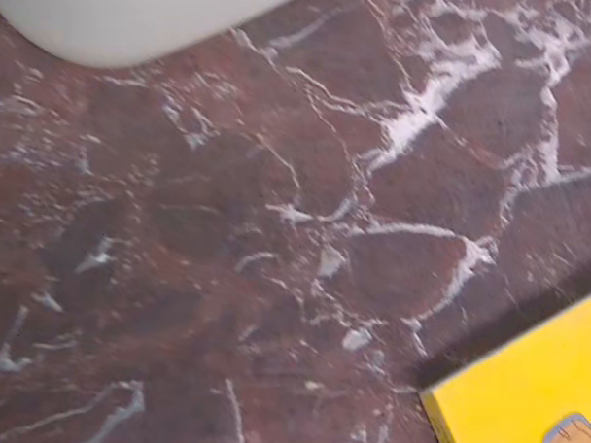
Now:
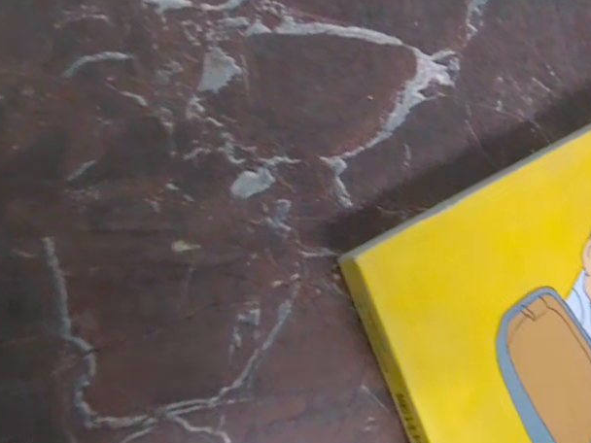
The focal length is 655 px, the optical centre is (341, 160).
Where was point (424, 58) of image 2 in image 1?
[471, 244]
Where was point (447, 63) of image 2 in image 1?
[488, 247]
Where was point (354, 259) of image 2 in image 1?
[431, 394]
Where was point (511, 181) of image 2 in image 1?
[542, 332]
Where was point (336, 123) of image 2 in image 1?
[412, 294]
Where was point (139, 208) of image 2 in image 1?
[284, 358]
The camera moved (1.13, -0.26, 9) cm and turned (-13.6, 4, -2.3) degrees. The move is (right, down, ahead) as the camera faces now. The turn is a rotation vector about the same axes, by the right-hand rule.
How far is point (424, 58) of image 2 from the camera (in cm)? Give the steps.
In image 1: (471, 244)
Lens distortion: small, but non-square pixels can throw off triangulation
Depth by eye ≈ 22.1 cm
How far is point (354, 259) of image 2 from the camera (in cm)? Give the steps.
In image 1: (431, 394)
Lens distortion: small, but non-square pixels can throw off triangulation
Depth by eye ≈ 18.4 cm
